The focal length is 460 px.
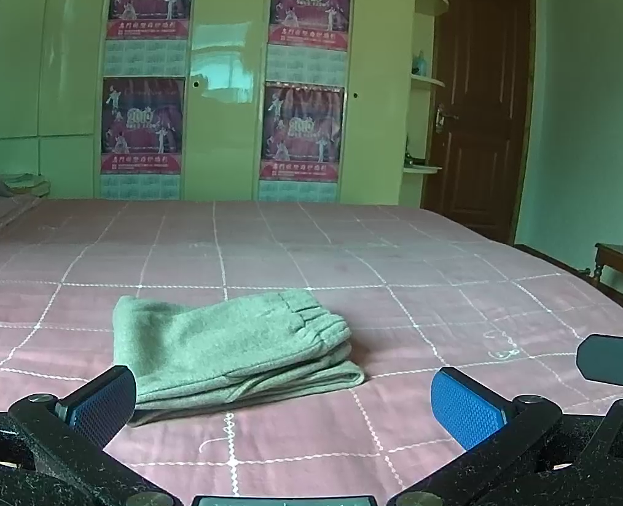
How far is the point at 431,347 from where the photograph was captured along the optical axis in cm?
70.3

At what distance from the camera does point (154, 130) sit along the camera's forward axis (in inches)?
83.25

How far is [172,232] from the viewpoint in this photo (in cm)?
123.3

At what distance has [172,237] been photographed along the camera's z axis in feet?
3.866

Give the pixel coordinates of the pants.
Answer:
(233, 349)

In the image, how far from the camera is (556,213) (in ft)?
9.141

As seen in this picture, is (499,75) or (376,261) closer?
(376,261)

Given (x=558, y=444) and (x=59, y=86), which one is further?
(x=59, y=86)

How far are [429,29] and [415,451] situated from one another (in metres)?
2.712

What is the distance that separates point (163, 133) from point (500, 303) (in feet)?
5.956

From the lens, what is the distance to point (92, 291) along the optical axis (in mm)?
811

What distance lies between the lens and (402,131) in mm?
2400

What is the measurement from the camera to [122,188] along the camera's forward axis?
2.156 m

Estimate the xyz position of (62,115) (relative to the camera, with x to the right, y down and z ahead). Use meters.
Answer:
(-1.230, -0.692, 1.959)

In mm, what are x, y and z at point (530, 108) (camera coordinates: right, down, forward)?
(1585, -1034, 2907)

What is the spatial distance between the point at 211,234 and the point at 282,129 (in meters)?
1.183

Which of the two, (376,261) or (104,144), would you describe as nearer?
(376,261)

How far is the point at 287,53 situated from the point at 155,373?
199.6 cm
